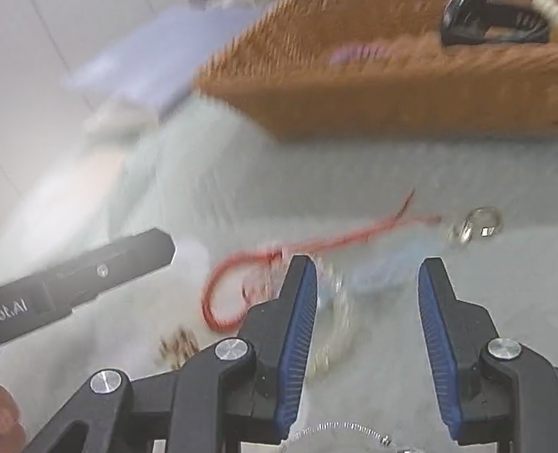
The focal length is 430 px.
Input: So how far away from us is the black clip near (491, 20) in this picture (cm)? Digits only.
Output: 22
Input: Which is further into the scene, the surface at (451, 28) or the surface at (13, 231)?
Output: surface at (13, 231)
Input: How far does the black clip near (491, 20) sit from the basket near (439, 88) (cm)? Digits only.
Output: 9
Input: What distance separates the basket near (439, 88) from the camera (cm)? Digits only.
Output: 19
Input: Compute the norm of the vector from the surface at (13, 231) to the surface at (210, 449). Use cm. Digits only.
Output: 46
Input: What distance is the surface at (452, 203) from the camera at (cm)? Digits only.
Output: 19
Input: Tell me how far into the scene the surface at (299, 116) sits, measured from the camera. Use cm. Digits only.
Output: 26
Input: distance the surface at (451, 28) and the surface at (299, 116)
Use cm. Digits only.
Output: 11
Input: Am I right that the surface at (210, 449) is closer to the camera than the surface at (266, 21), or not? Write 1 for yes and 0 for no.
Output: 1
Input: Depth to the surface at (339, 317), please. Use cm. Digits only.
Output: 18
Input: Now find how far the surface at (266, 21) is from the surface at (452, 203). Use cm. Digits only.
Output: 23
